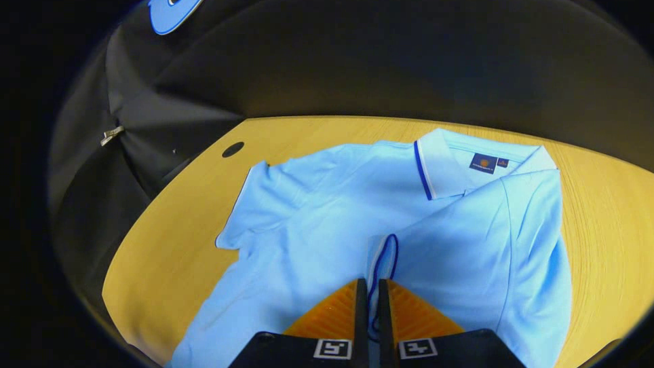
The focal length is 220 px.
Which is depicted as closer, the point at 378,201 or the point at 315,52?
the point at 378,201

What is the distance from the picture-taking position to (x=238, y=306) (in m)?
0.144

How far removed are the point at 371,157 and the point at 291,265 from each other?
16.6 cm

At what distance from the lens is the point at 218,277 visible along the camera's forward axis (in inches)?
7.21

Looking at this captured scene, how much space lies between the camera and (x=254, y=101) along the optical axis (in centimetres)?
40.0

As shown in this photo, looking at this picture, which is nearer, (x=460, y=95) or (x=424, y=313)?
(x=424, y=313)

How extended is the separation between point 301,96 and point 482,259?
356mm

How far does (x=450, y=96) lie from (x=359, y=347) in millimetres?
287

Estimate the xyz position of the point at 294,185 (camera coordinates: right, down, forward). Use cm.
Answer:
(-3.8, 0.2, 25.5)

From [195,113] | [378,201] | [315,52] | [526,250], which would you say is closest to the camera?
[526,250]

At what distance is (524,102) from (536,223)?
0.163 meters

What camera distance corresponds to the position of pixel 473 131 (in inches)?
9.26

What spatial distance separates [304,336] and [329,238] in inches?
4.42

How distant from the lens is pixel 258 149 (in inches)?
13.97

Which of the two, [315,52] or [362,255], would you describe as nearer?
[362,255]

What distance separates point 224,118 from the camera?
0.507 m

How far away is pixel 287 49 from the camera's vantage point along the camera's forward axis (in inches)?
9.55

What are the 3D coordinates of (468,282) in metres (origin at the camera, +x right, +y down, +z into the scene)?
(0.094, 0.079, 0.113)

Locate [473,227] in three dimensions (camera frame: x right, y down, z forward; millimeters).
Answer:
(116, 40, 143)

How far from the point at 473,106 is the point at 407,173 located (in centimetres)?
13.7

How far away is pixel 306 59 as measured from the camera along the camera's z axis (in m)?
0.252

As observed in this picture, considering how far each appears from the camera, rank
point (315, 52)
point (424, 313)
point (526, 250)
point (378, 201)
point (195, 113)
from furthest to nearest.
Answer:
point (195, 113) > point (315, 52) > point (378, 201) > point (526, 250) > point (424, 313)

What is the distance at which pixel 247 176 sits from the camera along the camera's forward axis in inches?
11.68
